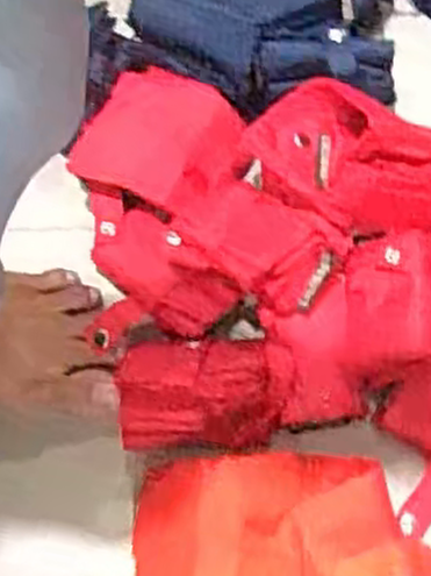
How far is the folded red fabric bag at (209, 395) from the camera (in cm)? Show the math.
Edges: (116, 388), (283, 385)
True span: about 10.4 cm
Apparent span = sqrt((283 - 116)^2 + (388 - 385)^2) = 167 px
Focal length: about 920 px
Distance = focal length * true span / apparent span = 920 * 10.4 / 167 = 57.3 cm
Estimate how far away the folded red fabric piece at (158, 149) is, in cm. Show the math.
Edges: (88, 122), (244, 173)
True span: about 11.1 cm
Apparent span = sqrt((244 - 88)^2 + (173 - 122)^2) = 164 px
Distance = focal length * true span / apparent span = 920 * 11.1 / 164 = 62.3 cm
